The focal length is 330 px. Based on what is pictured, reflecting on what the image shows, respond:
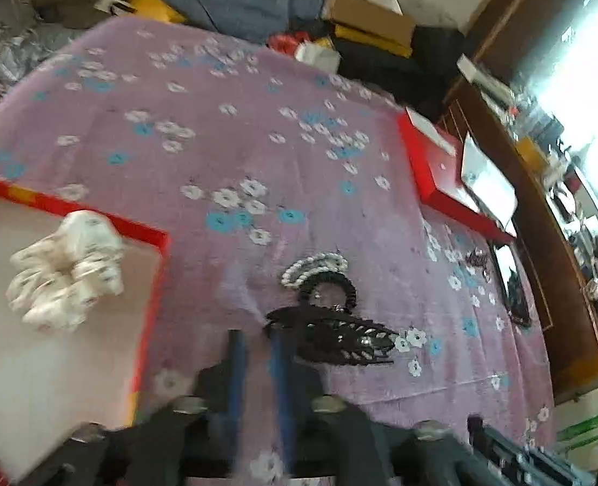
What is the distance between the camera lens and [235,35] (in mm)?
1271

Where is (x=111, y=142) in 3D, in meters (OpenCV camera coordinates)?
(-0.196, -0.110, 0.302)

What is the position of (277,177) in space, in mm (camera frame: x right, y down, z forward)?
(-24, -76, 376)

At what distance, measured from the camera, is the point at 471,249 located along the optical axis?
0.49 metres

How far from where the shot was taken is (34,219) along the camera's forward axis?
209 millimetres

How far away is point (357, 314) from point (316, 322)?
0.271 feet

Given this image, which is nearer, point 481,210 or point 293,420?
point 293,420

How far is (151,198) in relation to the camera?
28.8 centimetres

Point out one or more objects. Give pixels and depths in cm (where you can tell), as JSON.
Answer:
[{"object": "bed", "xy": [241, 147], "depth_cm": 38.0}, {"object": "pearl band", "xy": [315, 267]}, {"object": "red tray", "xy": [152, 304], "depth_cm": 23.1}, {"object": "black clip", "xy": [336, 333], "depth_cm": 25.3}]

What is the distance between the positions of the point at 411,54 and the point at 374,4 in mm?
280

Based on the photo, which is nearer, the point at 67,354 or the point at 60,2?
the point at 67,354

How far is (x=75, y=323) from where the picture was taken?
0.17 metres

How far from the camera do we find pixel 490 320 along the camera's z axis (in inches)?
16.49

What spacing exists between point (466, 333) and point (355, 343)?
213mm

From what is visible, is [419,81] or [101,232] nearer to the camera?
[101,232]

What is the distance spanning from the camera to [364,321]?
0.27m

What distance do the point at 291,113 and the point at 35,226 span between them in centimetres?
37.7

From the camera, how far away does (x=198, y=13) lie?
3.897 feet
